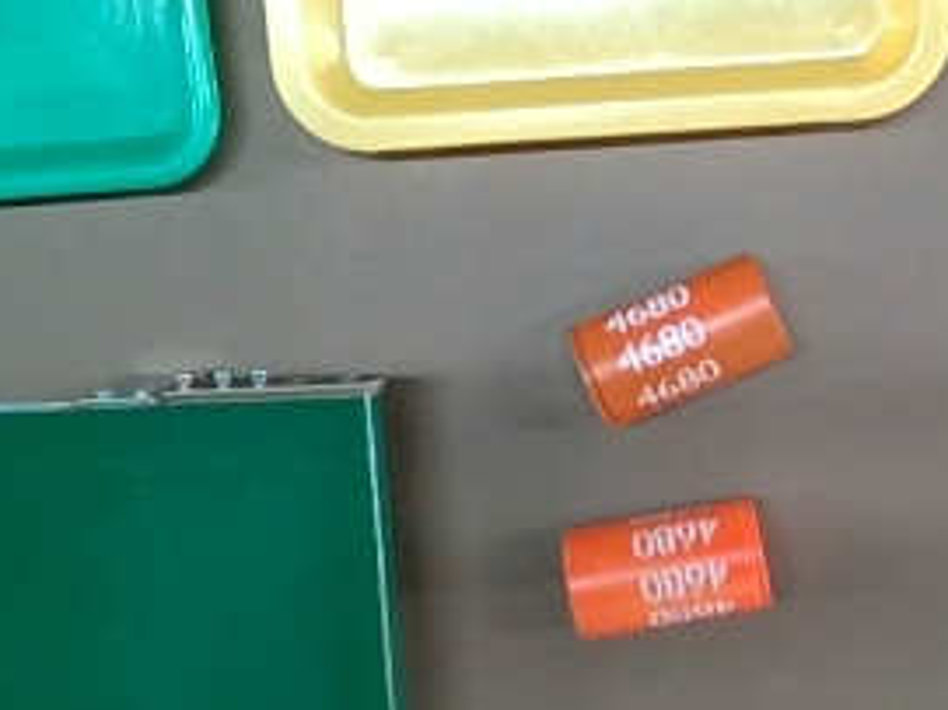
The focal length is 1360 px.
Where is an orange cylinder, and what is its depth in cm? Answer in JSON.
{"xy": [701, 334], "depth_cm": 54.9}
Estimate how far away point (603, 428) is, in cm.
57.5
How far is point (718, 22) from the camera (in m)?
0.55
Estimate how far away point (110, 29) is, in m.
0.55
